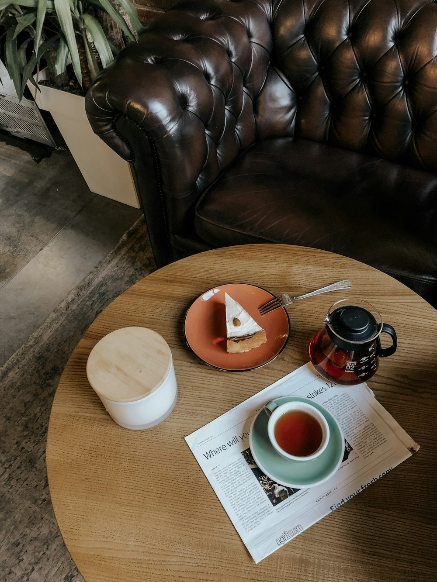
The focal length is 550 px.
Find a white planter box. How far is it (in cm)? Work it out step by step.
Location: (88, 145)
Edge pixels: (39, 75), (134, 207)
Size in pixels = sqrt((134 - 39)**2 + (207 - 75)**2) = 163 px
Physical size ~ 51.4 cm
Distance = focal length * physical size / size in pixels = 550 * 51.4 / 163 = 173.4 cm
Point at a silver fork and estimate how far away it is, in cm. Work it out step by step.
Location: (291, 299)
Edge pixels: (258, 308), (350, 281)
Size in pixels = sqrt((350 - 258)**2 + (308 - 281)**2) = 96 px
Physical size ~ 17.8 cm
Distance = focal length * physical size / size in pixels = 550 * 17.8 / 96 = 102.0 cm
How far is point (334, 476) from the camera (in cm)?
83.4
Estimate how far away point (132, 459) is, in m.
0.854
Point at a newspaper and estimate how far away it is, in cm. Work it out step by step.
Location: (290, 504)
Edge pixels: (216, 494), (393, 419)
Size in pixels = sqrt((393 - 216)**2 + (494 - 419)**2) = 192 px
Physical size ~ 29.4 cm
Distance = focal length * physical size / size in pixels = 550 * 29.4 / 192 = 84.2 cm
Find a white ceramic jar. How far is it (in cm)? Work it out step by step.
Location: (134, 377)
Edge pixels: (118, 329), (150, 427)
Size in pixels = sqrt((150 - 118)**2 + (427 - 329)**2) = 103 px
Physical size ~ 15.5 cm
Distance = focal length * physical size / size in pixels = 550 * 15.5 / 103 = 82.8 cm
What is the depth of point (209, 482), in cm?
83.3
